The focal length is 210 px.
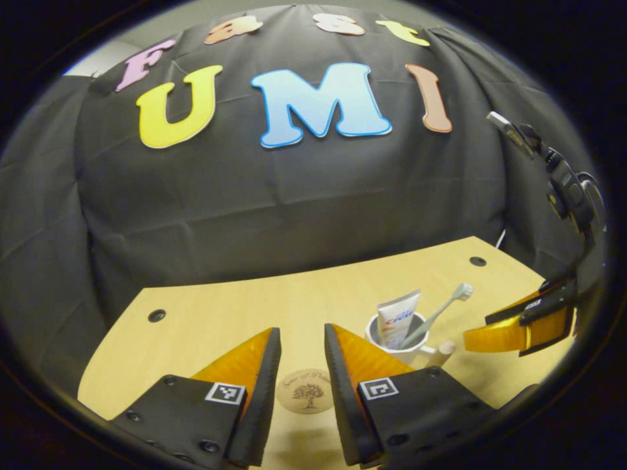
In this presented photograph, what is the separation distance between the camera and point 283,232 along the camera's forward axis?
0.639 metres

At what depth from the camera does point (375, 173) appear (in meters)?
0.616

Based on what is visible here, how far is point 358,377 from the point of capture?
0.244 ft

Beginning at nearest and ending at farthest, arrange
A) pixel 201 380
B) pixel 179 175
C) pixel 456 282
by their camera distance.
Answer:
pixel 201 380 → pixel 456 282 → pixel 179 175

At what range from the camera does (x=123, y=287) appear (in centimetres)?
57.8

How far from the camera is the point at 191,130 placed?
490mm

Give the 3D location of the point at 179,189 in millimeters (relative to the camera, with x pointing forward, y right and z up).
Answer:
(552, -429, 170)

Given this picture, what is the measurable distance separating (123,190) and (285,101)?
2.178ft

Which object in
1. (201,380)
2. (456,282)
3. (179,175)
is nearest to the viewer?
(201,380)

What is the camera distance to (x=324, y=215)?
0.639 meters

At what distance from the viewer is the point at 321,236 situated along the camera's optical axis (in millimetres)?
655

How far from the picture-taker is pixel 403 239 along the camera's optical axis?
2.233ft

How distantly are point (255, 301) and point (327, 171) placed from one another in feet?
1.527

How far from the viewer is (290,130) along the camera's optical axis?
57.3cm

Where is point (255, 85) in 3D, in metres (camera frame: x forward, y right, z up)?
(0.499, -0.177, 0.575)

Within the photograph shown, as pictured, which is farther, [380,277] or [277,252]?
[277,252]

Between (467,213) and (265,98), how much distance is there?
0.885 metres

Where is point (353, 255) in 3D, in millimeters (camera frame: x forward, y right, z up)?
(685, 136, -78)

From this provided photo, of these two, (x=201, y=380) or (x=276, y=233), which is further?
(x=276, y=233)

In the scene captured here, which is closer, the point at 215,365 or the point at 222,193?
the point at 215,365

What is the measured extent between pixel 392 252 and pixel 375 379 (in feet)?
2.203

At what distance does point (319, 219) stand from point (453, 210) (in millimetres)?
523

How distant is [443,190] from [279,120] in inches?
24.70
